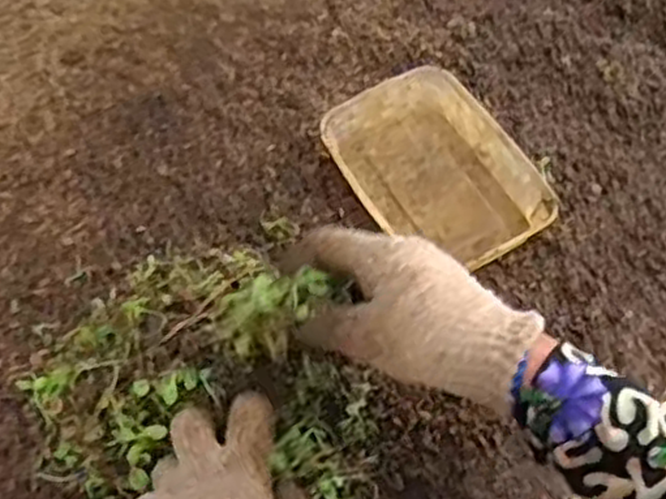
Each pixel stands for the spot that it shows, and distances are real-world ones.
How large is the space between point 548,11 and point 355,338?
0.49m

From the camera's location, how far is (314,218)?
64.3cm

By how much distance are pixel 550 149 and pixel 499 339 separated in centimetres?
30.4

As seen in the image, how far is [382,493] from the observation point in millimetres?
516

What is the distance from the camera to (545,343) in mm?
429

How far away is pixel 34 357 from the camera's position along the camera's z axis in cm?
55.9

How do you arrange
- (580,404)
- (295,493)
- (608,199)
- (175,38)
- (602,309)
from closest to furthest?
(580,404) → (295,493) → (602,309) → (608,199) → (175,38)

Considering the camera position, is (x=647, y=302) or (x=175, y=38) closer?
(x=647, y=302)

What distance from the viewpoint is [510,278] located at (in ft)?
2.01

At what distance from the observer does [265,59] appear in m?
0.73

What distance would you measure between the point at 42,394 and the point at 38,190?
18.7 centimetres

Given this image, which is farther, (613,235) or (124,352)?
(613,235)

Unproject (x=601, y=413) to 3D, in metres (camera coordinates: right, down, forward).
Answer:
(0.130, 0.079, 0.402)

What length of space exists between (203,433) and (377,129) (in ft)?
1.01

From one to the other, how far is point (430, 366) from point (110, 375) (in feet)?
0.69

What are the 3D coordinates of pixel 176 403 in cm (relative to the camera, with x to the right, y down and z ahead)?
(-9.4, 9.2, 51.5)

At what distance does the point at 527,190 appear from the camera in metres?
0.62

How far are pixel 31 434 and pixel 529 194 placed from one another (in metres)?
0.38

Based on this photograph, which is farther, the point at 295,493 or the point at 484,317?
the point at 295,493

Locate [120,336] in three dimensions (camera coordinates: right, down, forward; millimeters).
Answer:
(-132, 54, 536)

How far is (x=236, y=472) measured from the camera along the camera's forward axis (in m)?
0.45

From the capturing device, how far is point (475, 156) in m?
0.66

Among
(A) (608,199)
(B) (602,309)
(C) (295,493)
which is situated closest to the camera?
(C) (295,493)
